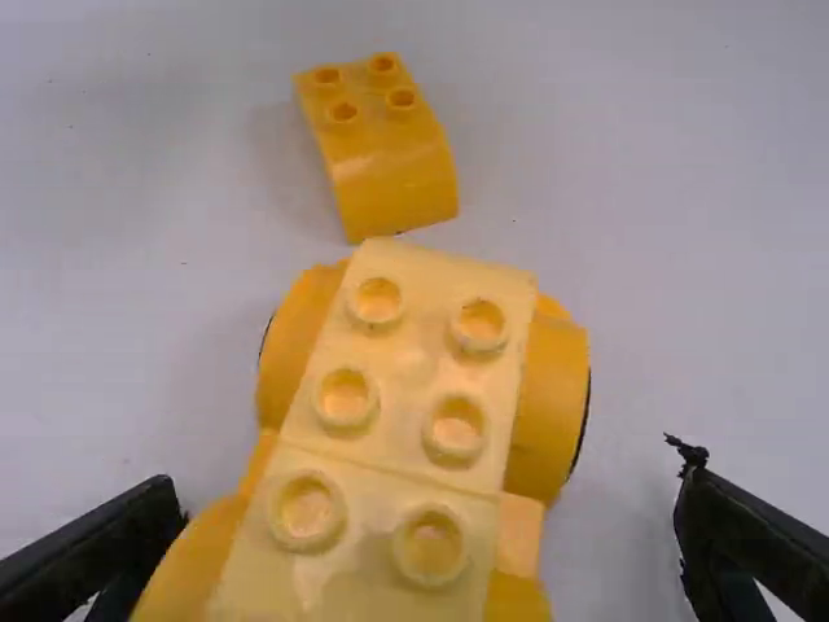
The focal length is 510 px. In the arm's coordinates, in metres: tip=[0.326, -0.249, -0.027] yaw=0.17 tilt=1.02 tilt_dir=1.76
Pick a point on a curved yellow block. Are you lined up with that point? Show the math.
Curved yellow block: pixel (390, 148)
Where the gripper would land, going straight down: (428, 499)
Error right in the image ~ -0.008 m
Error up in the image ~ 0.081 m
Image right, in the arm's axes = (cos(yaw), sin(yaw)) = (cos(0.17), sin(0.17)) = (0.986, 0.169)
Image up, in the arm's axes = (-sin(yaw), cos(yaw)) = (-0.169, 0.986)
Move = error right * image right + error up * image up = -0.008 * (0.986, 0.169) + 0.081 * (-0.169, 0.986) = (-0.022, 0.079) m
Target = tip + move = (0.326, -0.249) + (-0.022, 0.079) = (0.304, -0.170) m
Distance to move = sqrt((-0.022)**2 + 0.079**2) = 0.082 m
Lined up (within 0.02 m)? 0.082 >= 0.02, so no
